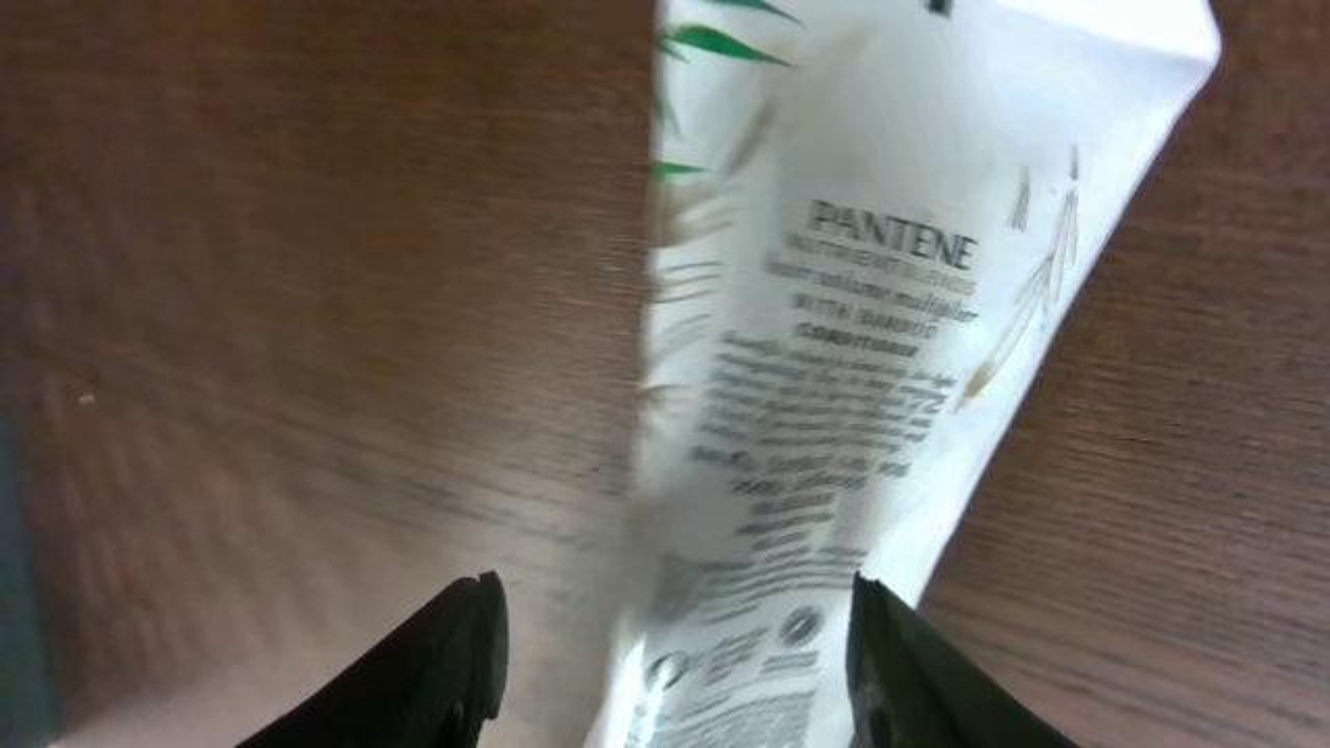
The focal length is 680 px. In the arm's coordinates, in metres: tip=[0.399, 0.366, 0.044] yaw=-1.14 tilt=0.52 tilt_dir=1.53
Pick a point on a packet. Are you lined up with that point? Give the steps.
Packet: at (907, 142)
Spot straight below the gripper: (771, 497)
Error right in the picture ≈ 0.027 m
Error up in the picture ≈ 0.065 m
Picture right, in the arm's axes = (cos(yaw), sin(yaw)) = (cos(-1.14), sin(-1.14)) = (0.418, -0.909)
Picture up, in the arm's axes = (-sin(yaw), cos(yaw)) = (0.909, 0.418)
Move = error right × picture right + error up × picture up = 0.027 × (0.418, -0.909) + 0.065 × (0.909, 0.418) = (0.070, 0.003) m
Target = tip + move = (0.399, 0.366) + (0.070, 0.003) = (0.469, 0.369) m
Length of the move = √(0.070² + 0.003²) = 0.070 m
Lined up (within 0.02 m)? 0.070 ≥ 0.02, so no
